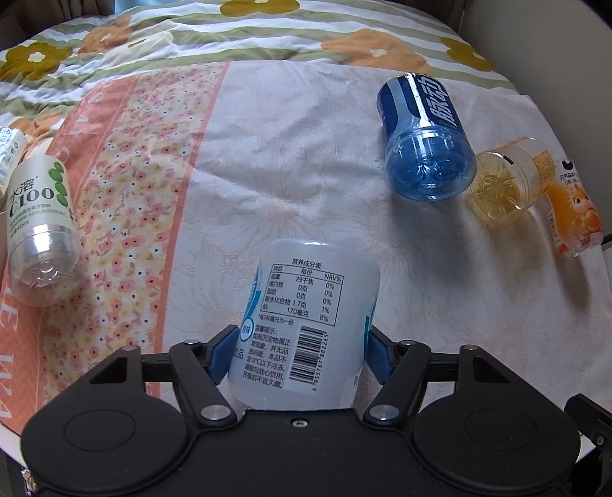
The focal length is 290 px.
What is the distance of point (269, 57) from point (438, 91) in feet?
1.77

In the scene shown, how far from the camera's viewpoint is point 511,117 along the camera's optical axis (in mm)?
254

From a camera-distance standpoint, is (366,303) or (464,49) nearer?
(366,303)

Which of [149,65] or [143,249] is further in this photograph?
[149,65]

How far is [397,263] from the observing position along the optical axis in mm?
181

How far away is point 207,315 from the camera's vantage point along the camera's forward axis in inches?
6.45

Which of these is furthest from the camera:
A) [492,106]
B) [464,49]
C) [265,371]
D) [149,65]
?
[464,49]

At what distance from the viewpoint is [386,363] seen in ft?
0.33

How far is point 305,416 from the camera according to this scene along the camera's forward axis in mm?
61

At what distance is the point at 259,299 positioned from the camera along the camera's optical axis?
11.4 centimetres

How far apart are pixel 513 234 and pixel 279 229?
0.20 meters

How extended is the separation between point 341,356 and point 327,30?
83.4cm

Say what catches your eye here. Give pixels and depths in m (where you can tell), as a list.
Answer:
- floral cloth (134,210): 0.185 m
- yellow clear cup (505,180)
- orange cup (574,214)
- white cup (306,325): 0.105 m
- blue cup (425,138): 0.150 m

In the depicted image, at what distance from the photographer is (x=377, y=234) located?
18.7 cm

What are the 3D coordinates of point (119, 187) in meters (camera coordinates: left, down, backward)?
(0.146, -0.063, -0.190)

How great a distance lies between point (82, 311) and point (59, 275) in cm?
3.1

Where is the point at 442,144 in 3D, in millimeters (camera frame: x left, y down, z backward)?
(-88, -75, -149)

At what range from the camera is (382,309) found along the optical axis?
0.17 m
